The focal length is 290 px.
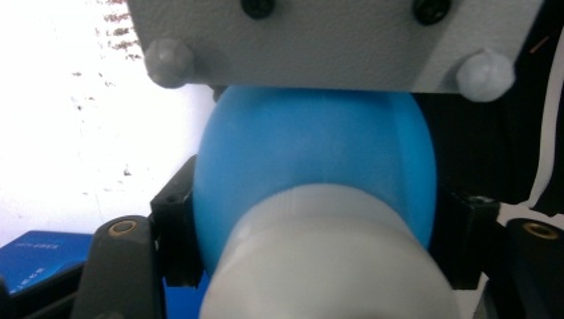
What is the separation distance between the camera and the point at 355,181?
6.7cm

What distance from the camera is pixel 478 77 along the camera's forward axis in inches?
2.20

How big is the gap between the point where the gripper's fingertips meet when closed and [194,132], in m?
0.191

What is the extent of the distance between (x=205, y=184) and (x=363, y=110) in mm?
45

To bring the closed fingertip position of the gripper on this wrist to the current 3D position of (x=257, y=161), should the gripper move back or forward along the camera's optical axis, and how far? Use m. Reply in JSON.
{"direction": "back", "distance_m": 0.043}

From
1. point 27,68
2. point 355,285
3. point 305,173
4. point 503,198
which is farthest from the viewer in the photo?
point 503,198

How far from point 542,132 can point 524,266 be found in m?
0.366

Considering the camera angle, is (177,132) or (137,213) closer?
(177,132)

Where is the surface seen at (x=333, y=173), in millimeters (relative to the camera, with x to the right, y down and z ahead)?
(12, 3, 67)

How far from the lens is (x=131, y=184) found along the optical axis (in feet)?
0.990

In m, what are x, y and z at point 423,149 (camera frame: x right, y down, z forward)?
(0.037, -0.003, 0.075)

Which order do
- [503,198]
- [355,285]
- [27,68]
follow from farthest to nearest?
1. [503,198]
2. [27,68]
3. [355,285]

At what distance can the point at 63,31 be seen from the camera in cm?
25.3

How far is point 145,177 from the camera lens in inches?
11.71

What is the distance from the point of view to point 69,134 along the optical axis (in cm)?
28.7

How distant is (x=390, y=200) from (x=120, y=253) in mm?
63

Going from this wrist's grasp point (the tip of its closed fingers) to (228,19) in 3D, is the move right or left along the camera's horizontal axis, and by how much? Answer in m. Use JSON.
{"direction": "left", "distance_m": 0.020}

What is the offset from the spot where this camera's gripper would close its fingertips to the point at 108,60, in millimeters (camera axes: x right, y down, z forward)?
(-167, -97, 146)

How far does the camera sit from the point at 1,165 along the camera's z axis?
0.998ft

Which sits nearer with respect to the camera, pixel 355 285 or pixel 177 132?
pixel 355 285

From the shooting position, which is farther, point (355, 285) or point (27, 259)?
point (27, 259)

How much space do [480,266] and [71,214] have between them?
0.379m

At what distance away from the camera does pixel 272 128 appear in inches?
2.76

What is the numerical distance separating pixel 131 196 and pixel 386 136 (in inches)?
11.97

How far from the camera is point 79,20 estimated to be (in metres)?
0.250

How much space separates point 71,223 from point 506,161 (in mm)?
527

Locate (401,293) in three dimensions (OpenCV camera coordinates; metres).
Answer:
(0.019, 0.021, 0.045)
